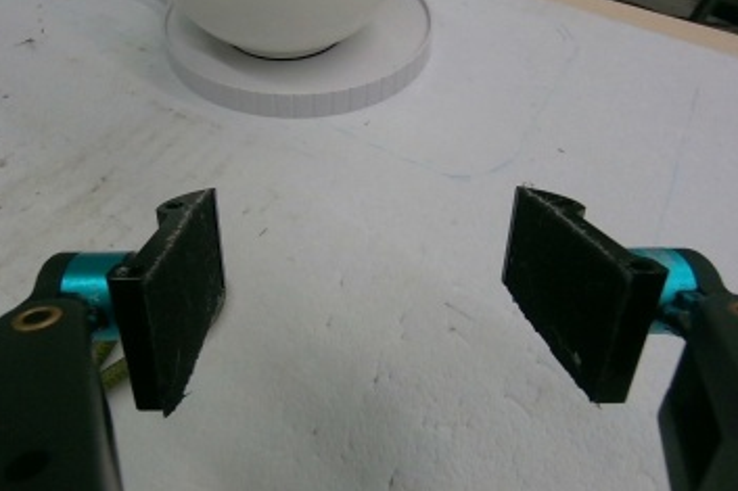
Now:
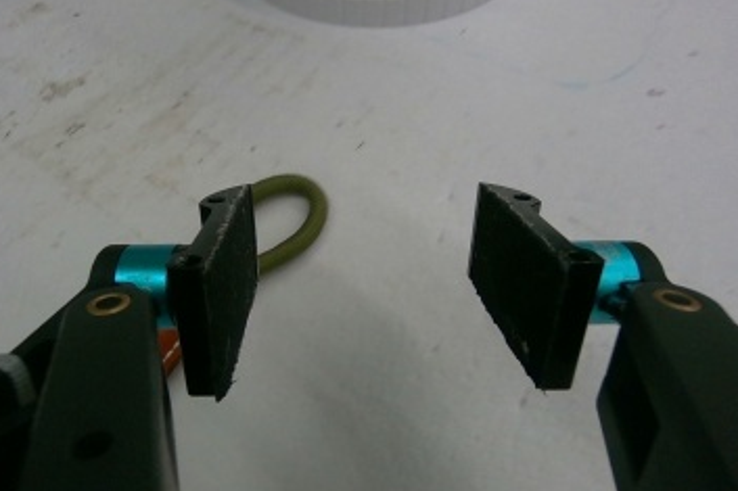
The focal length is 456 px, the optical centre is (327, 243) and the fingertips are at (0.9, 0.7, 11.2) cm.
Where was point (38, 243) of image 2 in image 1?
out of view
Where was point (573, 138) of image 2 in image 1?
[455, 227]
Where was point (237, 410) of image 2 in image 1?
out of view
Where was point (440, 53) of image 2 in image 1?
[343, 143]
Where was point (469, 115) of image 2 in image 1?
[364, 204]
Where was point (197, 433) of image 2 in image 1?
out of view
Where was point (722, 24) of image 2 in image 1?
[584, 125]
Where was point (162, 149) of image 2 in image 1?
[75, 233]
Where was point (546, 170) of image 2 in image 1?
[430, 257]
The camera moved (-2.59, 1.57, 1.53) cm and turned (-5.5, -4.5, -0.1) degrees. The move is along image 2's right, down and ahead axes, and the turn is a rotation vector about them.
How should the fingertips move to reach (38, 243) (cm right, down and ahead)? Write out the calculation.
In image 1: out of view, so can't triangulate
Estimated depth ≈ 17.1 cm
Right of the camera = (x − centre x) × depth ÷ focal length = (38 − 327) × 17.1 ÷ 456 = -10.8 cm
Down from the camera = (y − centre y) × depth ÷ focal length = (243 − 243) × 17.1 ÷ 456 = 0.0 cm
Offset = (right, down, depth) − fingertips = (-10.8, 0.0, 17.1) − (0.9, 0.7, 11.2) = (-11.7, -0.7, 5.9) cm
Would closing now pinch that exact spot? no
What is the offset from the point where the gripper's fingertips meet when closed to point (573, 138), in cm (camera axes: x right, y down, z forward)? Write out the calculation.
In image 1: (455, 227)
Lens distortion: small
Without the rotation = (455, 227) rotated by (5.5, 4.5, 0.1) degrees = (496, 182)
Parallax in x = 496 − 573 = -77 px
Pixels from centre = 496 − 327 = 169 px
Depth = (focal length × move right − pixels from centre × move ahead) ÷ parallax = (456 × (-2.59) − 169 × 1.53) ÷ (-77) = (-1181.04 − 258.57) ÷ (-77) = -1439.61 ÷ (-77) = 18.7 cm
Right of the camera = (x − centre x) × depth ÷ focal length = (573 − 327) × 18.7 ÷ 456 = 10.1 cm
Down from the camera = (y − centre y) × depth ÷ focal length = (138 − 243) × 18.7 ÷ 456 = -4.3 cm
Offset = (right, down, depth) − fingertips = (10.1, -4.3, 18.7) − (0.9, 0.7, 11.2) = (9.2, -5.0, 7.5) cm
Would closing now pinch that exact spot? no
